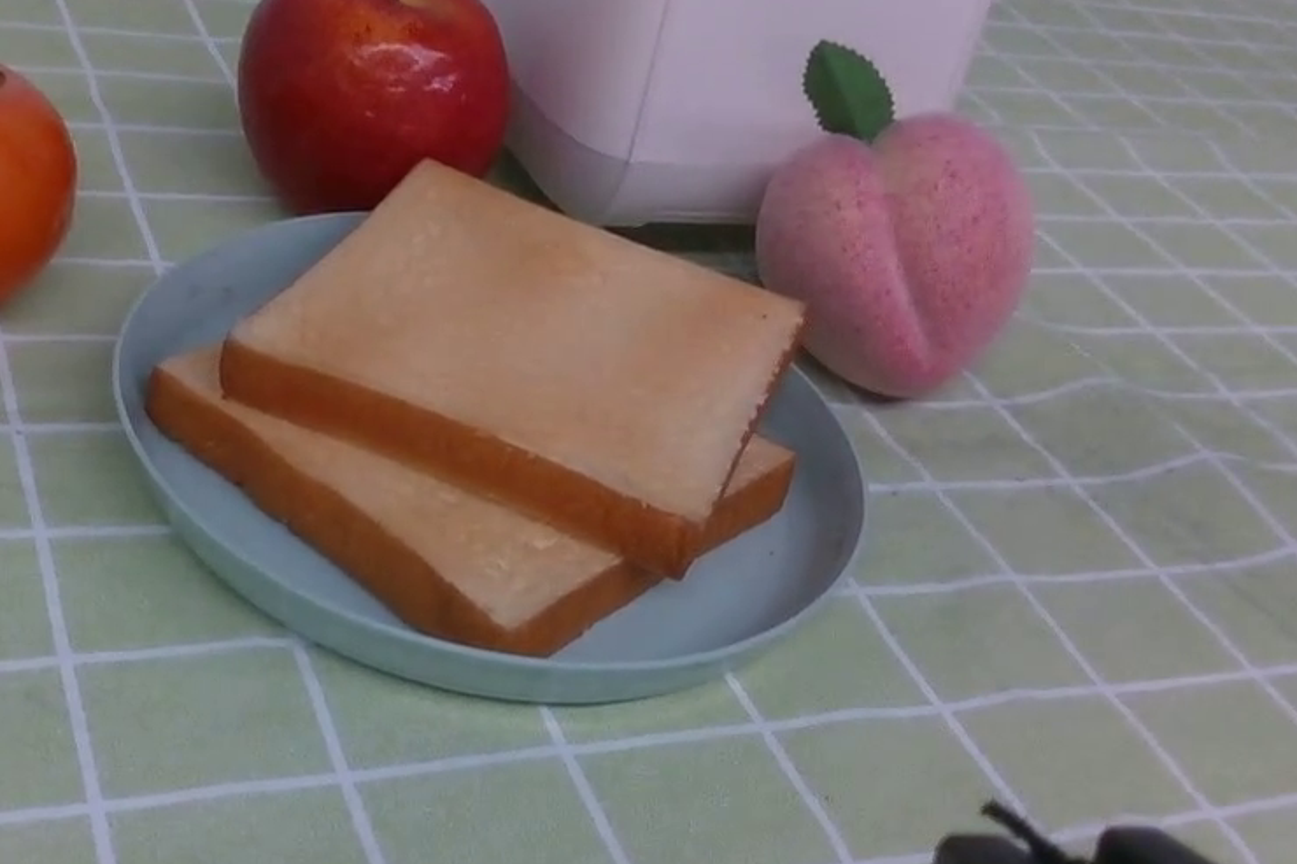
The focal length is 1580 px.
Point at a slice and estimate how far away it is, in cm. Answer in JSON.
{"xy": [547, 361], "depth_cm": 36.8}
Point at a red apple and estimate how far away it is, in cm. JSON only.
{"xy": [375, 81], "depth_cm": 43.1}
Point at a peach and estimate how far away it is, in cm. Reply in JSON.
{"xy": [898, 207], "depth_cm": 42.6}
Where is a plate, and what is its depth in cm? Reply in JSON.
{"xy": [703, 624], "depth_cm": 35.9}
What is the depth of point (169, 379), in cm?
36.4
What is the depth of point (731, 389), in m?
0.375
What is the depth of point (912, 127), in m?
0.435
